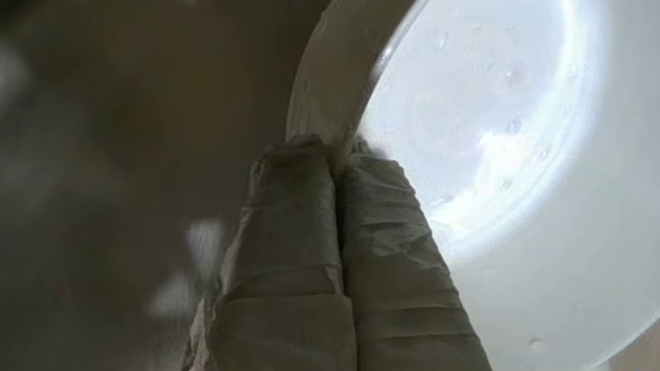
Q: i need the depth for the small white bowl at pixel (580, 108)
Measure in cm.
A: Its depth is about 21.6 centimetres.
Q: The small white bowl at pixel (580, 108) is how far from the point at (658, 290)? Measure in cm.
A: ~5.7 centimetres
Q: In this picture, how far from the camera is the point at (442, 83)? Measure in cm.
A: Its depth is about 19.8 centimetres.
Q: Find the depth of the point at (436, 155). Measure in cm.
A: Roughly 20.7 centimetres.
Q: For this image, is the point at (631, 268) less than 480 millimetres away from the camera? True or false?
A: True
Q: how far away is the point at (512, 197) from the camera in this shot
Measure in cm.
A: That's 22.2 centimetres.
